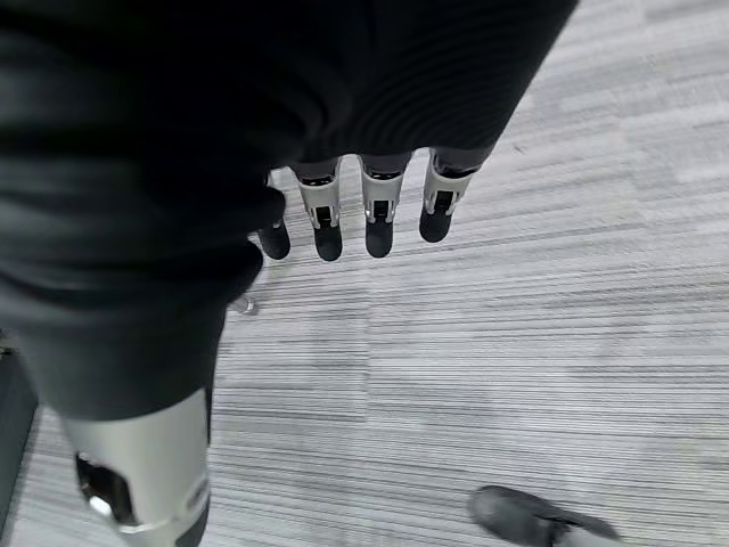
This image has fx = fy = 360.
Measured from the camera, the point at x=273, y=209 is 8.2 centimeters away.
From the viewpoint of this photo, the point at x=375, y=239 is 20.0 centimeters away.
In camera coordinates, the point at x=373, y=464 has a depth of 65.2 centimeters.
Measured point to point, the point at x=375, y=239 and the point at x=590, y=147 are 61.1 centimeters apart.
In the real scene, the point at x=492, y=241 and the point at x=373, y=464 are separated by 45.8 centimeters, point to point.
Measured point to point, the point at x=648, y=357 and the point at x=314, y=203 are 59.9 centimeters apart.
The distance between the camera and the point at x=314, y=203 comes out to 16.6 centimeters.
The point at x=492, y=241 lies at roughly 64.4 centimeters from the camera.
